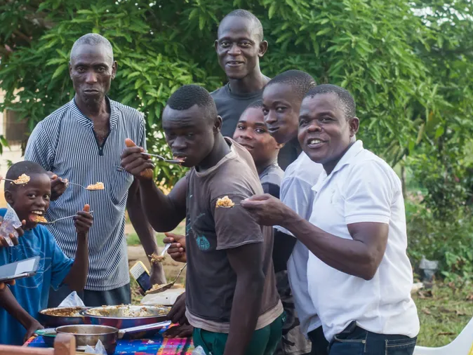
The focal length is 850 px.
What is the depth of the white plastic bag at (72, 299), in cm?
352.1
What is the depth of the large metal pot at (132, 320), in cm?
335.2
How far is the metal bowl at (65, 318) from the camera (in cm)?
333.4
